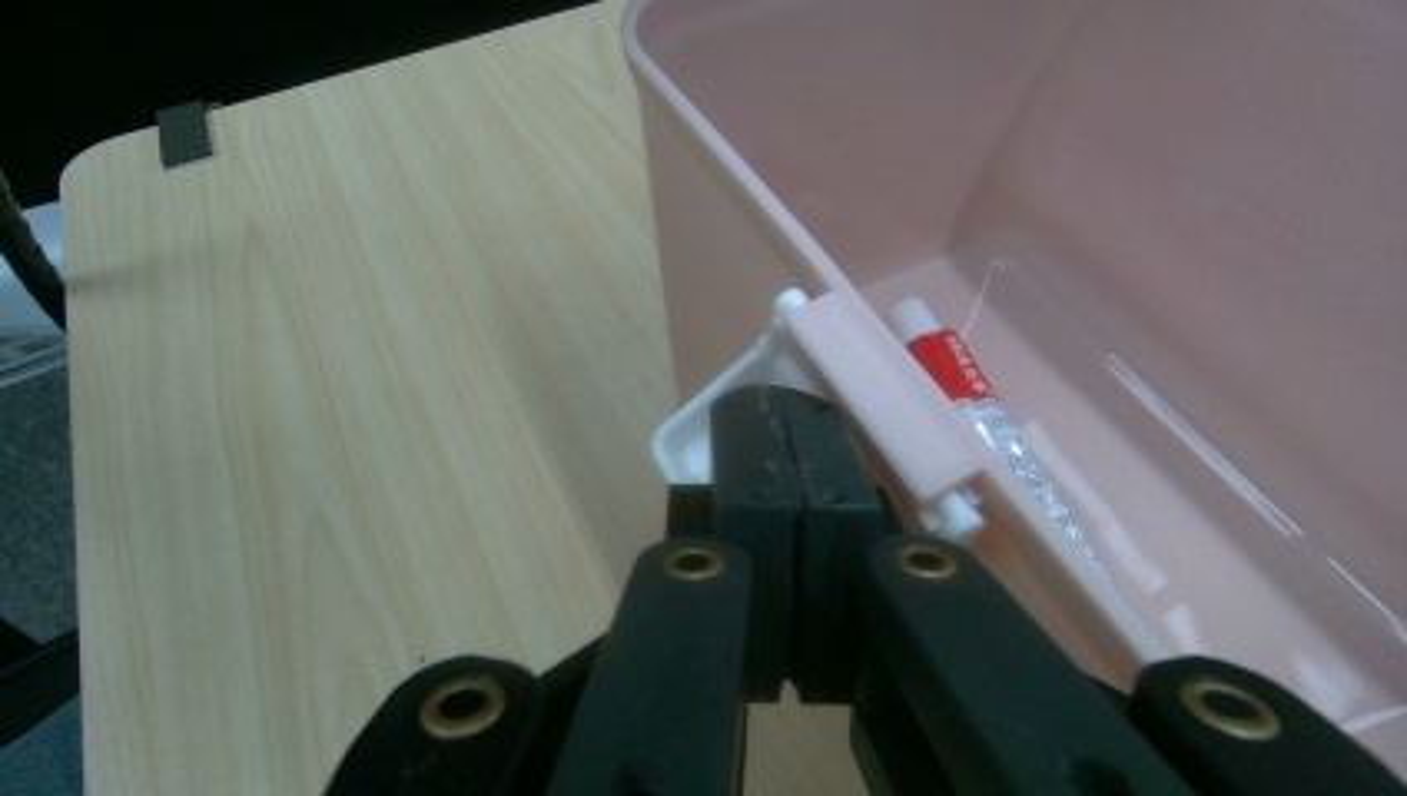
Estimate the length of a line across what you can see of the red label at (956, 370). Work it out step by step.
Physical size: about 2.4 cm
Edge pixels: (928, 336), (977, 395)
Size in the image = sqrt((977 - 928)^2 + (395 - 336)^2) = 77 px
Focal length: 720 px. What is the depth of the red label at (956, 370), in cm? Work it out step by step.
Distance from the camera = focal length * physical size / size in the image = 720 * 2.4 / 77 = 22.4 cm
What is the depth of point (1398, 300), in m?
0.175
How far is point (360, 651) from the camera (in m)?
0.199
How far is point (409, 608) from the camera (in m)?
0.206
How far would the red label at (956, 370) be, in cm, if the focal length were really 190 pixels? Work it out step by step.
Distance from the camera = focal length * physical size / size in the image = 190 * 2.4 / 77 = 5.9 cm
